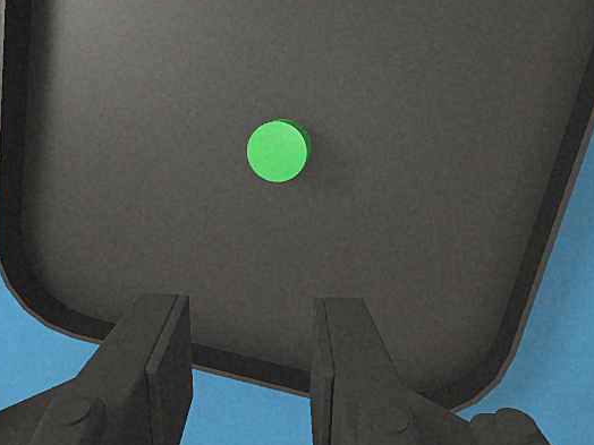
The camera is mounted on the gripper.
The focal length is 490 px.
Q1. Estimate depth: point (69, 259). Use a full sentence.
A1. Point (69, 259) has a depth from the camera of 25.3 cm.

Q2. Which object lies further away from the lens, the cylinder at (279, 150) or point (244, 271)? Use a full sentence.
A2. Of the two, the cylinder at (279, 150) and point (244, 271), the farther is point (244, 271).

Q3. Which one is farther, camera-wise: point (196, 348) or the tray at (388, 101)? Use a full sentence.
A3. Between point (196, 348) and the tray at (388, 101), the one lying at greater depth is point (196, 348).

